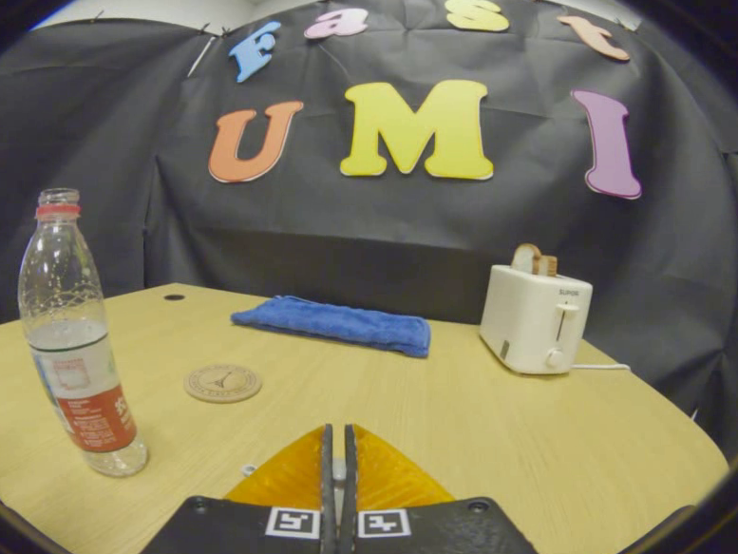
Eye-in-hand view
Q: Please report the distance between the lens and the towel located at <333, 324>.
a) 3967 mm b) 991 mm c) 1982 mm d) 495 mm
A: d
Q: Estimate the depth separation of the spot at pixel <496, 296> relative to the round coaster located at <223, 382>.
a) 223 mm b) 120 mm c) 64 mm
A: a
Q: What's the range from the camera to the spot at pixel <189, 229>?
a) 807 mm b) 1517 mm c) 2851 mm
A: a
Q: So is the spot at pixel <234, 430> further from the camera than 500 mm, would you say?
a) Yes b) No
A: b
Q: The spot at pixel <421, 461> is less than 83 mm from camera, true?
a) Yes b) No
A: b
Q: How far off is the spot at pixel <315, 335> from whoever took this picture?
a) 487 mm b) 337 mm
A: a
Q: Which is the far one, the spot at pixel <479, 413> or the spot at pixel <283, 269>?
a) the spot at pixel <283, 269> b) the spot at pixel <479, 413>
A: a
